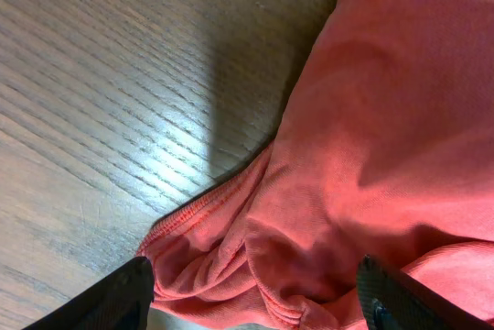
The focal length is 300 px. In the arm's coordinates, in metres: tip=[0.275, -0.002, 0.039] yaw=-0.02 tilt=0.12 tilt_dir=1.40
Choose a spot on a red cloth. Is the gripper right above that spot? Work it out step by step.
Red cloth: at (396, 174)
Spot straight below the gripper: (251, 218)
Error right in the image ≈ 0.054 m
Error up in the image ≈ 0.025 m
Image right, in the arm's axes = (cos(yaw), sin(yaw)) = (cos(-0.02), sin(-0.02)) = (1.000, -0.020)
Image up, in the arm's axes = (-sin(yaw), cos(yaw)) = (0.020, 1.000)
Move = error right · image right + error up · image up = 0.054 · (1.000, -0.020) + 0.025 · (0.020, 1.000) = (0.054, 0.024) m
New position = tip + move = (0.275, -0.002) + (0.054, 0.024) = (0.329, 0.022) m
Length of the move = √(0.054² + 0.024²) = 0.059 m
Lined up (within 0.02 m)? 0.059 ≥ 0.02, so no
